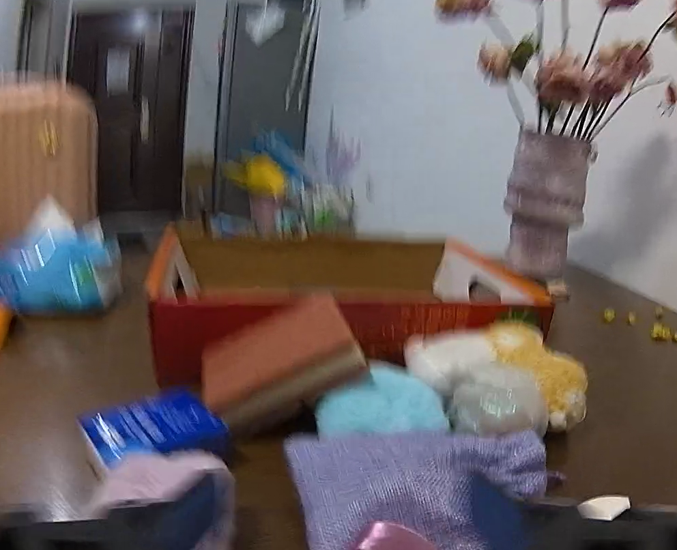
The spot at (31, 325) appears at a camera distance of 440 mm.
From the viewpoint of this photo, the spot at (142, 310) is 500 mm away.
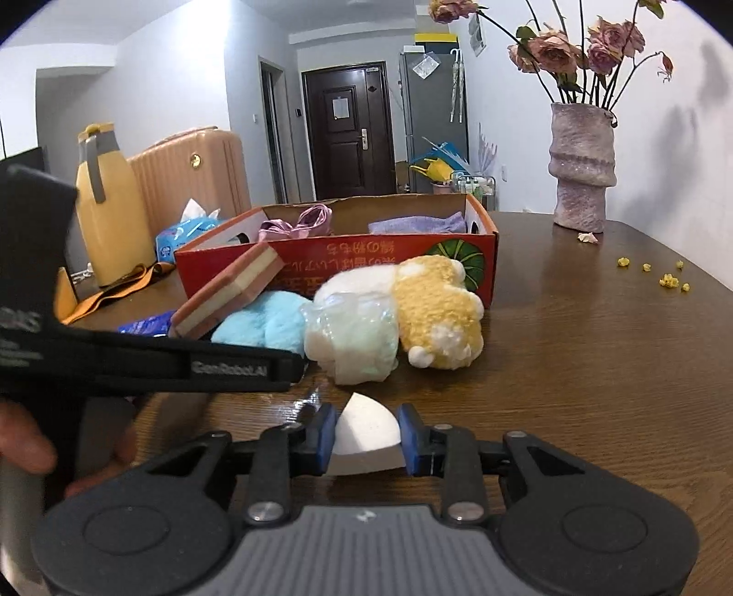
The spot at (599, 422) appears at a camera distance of 168 mm.
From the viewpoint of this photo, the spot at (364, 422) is 135 mm away.
